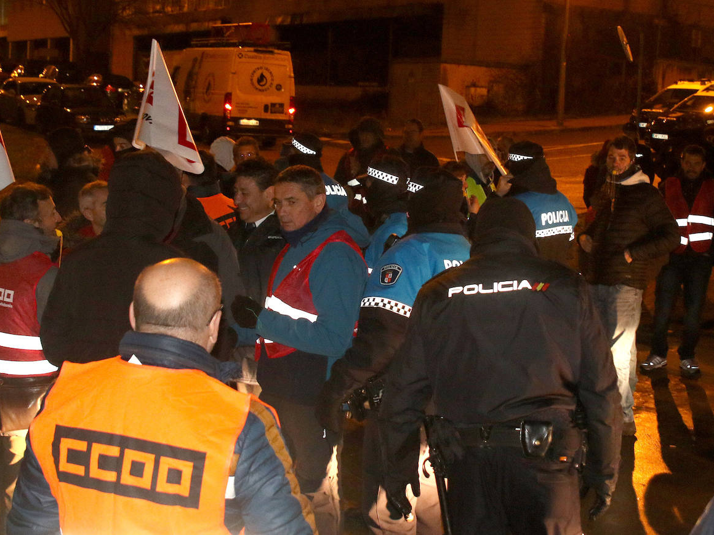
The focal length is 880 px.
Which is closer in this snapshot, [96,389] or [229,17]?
[96,389]

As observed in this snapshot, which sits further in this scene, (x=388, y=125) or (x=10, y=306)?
(x=388, y=125)

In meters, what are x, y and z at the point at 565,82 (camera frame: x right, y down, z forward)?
(8.33, -7.42, 35.22)

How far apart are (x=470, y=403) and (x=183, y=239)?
1.90m

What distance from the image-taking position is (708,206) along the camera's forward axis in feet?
25.3

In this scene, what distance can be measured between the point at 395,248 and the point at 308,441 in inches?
39.8

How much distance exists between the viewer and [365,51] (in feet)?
125

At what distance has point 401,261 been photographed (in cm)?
415

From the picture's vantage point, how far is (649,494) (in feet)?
18.0

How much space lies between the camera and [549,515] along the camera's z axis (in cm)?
313

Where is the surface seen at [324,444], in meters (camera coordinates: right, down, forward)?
(-0.16, 0.84, 4.13)

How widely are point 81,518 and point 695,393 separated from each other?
628cm

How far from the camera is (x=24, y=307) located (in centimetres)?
400

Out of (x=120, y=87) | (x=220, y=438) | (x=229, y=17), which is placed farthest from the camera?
(x=229, y=17)

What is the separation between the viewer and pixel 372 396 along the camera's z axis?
419 centimetres

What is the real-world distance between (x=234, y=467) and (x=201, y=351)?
13.7 inches

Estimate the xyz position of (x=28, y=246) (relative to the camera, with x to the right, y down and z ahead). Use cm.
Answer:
(-154, -10, 408)

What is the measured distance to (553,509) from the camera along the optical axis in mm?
3133

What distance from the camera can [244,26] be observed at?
985 inches

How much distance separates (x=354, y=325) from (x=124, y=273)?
1121mm

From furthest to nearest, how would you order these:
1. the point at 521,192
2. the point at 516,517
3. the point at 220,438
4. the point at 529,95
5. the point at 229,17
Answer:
the point at 229,17 → the point at 529,95 → the point at 521,192 → the point at 516,517 → the point at 220,438

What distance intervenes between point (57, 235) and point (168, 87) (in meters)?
1.06

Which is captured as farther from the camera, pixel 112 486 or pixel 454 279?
pixel 454 279
